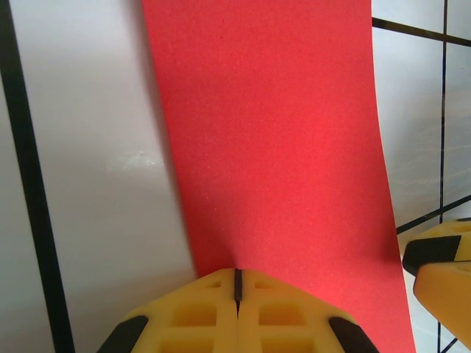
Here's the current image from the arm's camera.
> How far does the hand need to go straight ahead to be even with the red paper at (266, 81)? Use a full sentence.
For the fingertips to be even with the red paper at (266, 81), the arm must advance 32 millimetres.
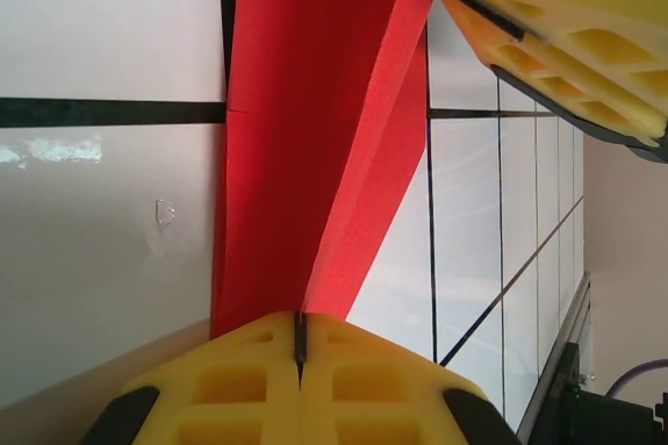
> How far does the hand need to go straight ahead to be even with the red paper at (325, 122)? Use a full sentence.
For the fingertips to be even with the red paper at (325, 122), the arm must advance 10 millimetres.
